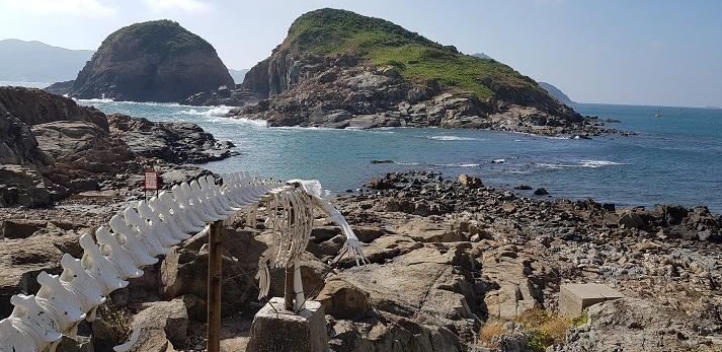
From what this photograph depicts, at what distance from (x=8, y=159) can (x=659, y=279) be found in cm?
2541

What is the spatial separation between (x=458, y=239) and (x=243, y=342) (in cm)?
1052

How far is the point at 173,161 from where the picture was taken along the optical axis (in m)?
42.1

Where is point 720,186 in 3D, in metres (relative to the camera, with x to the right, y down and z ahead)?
(23.94, 0.67, 39.66)

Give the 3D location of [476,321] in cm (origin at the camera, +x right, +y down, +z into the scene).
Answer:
(210, 264, 1084)

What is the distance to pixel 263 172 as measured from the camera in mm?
39958

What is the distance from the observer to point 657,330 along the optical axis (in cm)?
1009

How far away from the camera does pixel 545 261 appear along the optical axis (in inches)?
696

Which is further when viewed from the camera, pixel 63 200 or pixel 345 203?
pixel 345 203

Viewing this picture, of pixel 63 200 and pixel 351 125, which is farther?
pixel 351 125

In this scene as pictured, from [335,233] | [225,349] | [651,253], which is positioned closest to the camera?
[225,349]

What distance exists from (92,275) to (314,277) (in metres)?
6.07

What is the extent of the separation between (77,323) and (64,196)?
22309 mm

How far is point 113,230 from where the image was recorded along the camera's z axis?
4375mm

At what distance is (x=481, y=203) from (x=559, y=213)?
389cm

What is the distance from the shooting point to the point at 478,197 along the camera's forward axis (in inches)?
1244

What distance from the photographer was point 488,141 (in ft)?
206

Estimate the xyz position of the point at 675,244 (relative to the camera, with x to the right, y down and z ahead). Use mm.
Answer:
(12167, 2661, 22998)

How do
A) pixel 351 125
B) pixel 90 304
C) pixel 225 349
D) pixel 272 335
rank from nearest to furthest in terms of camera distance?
pixel 90 304
pixel 272 335
pixel 225 349
pixel 351 125

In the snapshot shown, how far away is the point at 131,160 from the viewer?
35042 mm

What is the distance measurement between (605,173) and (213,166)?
91.2 feet

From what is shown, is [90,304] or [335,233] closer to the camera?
[90,304]

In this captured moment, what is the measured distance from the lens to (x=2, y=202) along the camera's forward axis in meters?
19.7
